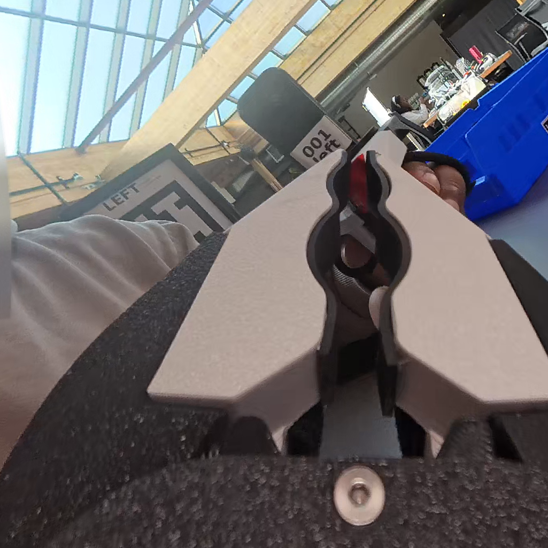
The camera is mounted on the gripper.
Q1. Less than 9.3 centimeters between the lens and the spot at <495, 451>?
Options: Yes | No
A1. Yes

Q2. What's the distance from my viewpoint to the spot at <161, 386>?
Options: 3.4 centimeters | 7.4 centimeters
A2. 7.4 centimeters

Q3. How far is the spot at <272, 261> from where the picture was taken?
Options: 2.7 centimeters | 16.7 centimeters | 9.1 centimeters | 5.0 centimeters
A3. 9.1 centimeters

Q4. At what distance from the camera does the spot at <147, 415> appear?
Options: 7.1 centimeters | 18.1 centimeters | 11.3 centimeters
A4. 7.1 centimeters

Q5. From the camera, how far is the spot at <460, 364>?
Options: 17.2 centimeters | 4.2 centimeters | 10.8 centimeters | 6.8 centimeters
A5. 6.8 centimeters

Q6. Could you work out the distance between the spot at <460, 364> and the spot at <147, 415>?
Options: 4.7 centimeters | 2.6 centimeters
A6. 4.7 centimeters

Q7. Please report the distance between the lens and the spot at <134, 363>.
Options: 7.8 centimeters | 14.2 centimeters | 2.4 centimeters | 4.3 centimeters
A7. 7.8 centimeters

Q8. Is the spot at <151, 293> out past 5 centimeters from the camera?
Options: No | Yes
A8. Yes

